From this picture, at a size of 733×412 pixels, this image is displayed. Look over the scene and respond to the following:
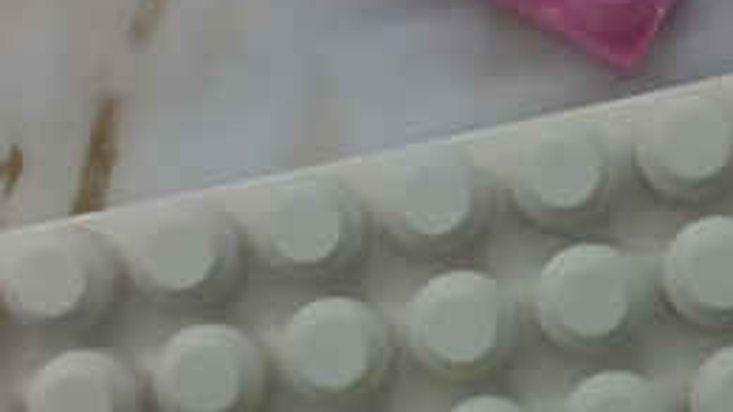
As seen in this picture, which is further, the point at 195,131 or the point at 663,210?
the point at 195,131

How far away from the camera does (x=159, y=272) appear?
1.020 ft

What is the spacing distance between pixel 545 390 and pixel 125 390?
4.04 inches

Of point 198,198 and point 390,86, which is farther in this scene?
point 390,86

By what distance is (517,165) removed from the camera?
1.009ft

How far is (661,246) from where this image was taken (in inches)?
12.05

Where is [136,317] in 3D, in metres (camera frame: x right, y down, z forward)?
(-0.057, 0.028, 0.320)

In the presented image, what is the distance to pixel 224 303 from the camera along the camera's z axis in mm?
319

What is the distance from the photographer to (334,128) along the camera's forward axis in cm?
35.2

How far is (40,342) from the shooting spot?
0.32 meters

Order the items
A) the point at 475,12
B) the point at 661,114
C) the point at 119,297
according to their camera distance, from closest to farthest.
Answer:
the point at 661,114, the point at 119,297, the point at 475,12

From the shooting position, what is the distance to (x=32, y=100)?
362 mm

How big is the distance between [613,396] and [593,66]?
0.312 ft

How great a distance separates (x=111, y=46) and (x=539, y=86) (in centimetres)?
11.9

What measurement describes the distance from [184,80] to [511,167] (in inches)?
3.98

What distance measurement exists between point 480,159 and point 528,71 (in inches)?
1.63

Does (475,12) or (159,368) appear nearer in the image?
(159,368)

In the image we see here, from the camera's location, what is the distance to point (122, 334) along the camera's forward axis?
321mm

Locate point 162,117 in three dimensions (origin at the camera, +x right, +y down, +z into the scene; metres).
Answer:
(-0.056, -0.024, 0.357)

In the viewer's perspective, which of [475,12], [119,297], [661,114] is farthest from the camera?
[475,12]

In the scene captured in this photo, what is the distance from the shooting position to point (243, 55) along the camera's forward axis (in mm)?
356

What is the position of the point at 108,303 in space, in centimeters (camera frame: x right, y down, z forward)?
(-6.3, 2.4, 31.8)

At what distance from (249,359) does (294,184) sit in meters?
0.05
